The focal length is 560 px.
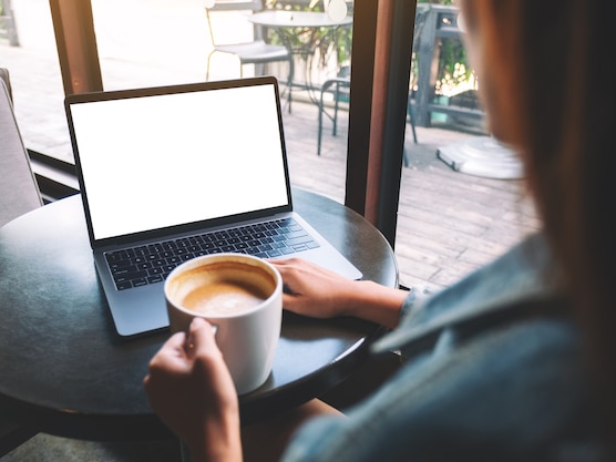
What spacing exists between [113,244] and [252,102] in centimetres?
35

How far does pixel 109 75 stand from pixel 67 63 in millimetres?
263

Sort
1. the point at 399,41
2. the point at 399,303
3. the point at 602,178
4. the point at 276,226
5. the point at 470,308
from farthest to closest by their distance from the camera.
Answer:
1. the point at 399,41
2. the point at 276,226
3. the point at 399,303
4. the point at 470,308
5. the point at 602,178

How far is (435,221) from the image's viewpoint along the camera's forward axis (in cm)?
238

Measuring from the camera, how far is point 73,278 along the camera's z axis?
0.88 m

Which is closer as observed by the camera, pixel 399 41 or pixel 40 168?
pixel 399 41

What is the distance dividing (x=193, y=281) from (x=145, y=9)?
2.19 m

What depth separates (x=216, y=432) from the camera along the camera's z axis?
1.80 ft

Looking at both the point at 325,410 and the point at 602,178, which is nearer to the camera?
the point at 602,178

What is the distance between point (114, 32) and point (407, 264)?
157cm

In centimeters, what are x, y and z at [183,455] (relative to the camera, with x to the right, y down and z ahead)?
(-17, 31, 76)

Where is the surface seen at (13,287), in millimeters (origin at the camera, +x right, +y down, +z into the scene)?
(-453, 87, 853)

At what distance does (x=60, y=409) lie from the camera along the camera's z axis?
0.62m

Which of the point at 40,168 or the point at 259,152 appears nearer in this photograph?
the point at 259,152

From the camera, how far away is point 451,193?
260 centimetres

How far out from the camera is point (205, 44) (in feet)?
8.33

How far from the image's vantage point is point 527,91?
0.32 meters

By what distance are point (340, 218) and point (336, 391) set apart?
0.66 meters

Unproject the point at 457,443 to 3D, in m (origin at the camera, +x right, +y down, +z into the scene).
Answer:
(0.09, 0.12, 0.33)

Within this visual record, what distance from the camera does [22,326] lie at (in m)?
0.76

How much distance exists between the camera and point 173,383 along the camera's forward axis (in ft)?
1.81

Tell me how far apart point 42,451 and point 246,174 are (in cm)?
97

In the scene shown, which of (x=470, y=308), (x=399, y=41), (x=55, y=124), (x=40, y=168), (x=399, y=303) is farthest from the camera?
(x=55, y=124)
